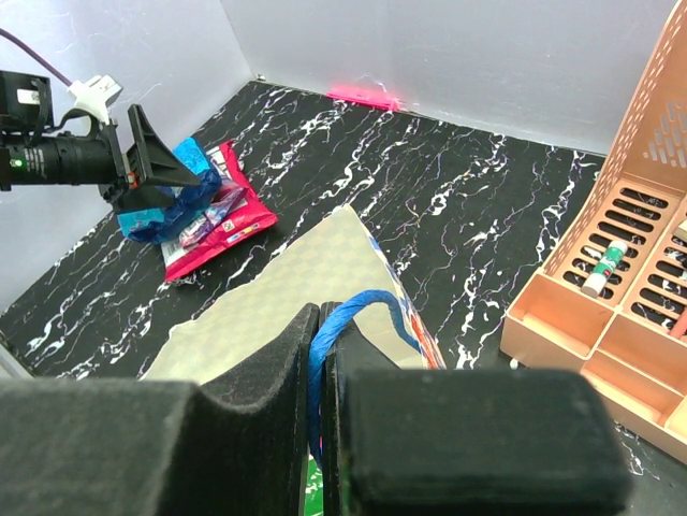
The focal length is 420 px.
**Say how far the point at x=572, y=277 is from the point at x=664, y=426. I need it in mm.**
~192 mm

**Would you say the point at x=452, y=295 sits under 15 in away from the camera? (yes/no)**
No

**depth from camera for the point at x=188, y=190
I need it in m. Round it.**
~0.61 m

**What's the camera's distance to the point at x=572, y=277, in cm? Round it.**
~52 cm

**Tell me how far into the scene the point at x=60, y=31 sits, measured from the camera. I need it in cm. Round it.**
~67 cm

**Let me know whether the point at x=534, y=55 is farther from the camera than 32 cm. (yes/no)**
Yes

